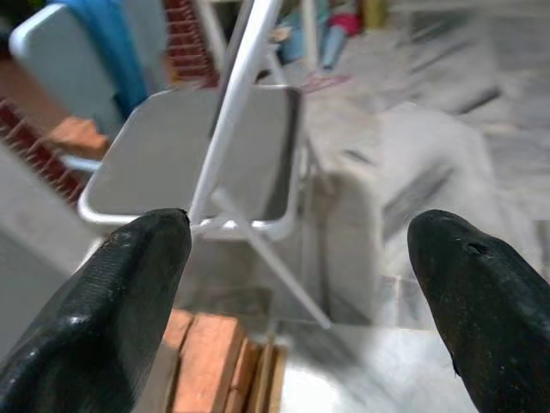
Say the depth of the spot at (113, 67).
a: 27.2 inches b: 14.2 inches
a
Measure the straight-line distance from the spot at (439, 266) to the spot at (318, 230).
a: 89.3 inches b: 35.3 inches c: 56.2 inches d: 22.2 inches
b
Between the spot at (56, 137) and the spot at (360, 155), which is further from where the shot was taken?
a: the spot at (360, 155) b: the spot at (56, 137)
a
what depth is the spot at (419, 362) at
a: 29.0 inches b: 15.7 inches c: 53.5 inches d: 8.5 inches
a
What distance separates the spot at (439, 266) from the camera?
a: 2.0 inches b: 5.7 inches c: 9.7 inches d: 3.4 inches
d
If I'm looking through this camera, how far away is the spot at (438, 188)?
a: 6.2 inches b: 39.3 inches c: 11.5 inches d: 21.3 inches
b
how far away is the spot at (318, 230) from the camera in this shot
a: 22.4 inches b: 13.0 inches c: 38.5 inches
c
